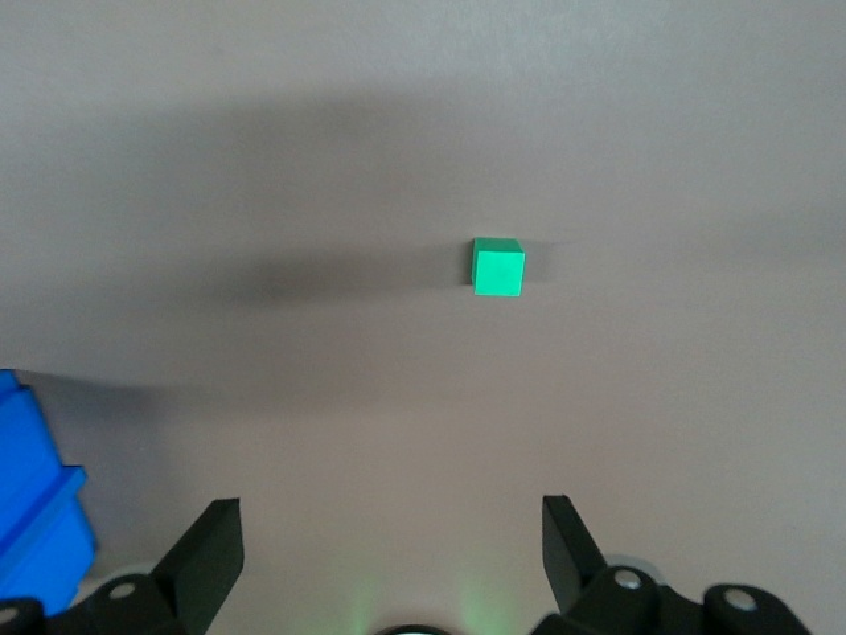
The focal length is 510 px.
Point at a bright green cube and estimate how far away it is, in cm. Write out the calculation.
Location: (497, 257)
Endpoints: (498, 238), (498, 295)
Size in the image = 295 - 238 = 57 px
Physical size ~ 4.5 cm
Depth = focal length * physical size / size in the image = 510 * 4.5 / 57 = 40.3 cm
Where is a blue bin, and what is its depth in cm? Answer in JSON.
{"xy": [45, 529], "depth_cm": 48.1}
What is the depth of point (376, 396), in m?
0.475
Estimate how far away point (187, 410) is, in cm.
48.6
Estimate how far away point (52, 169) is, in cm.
38.4
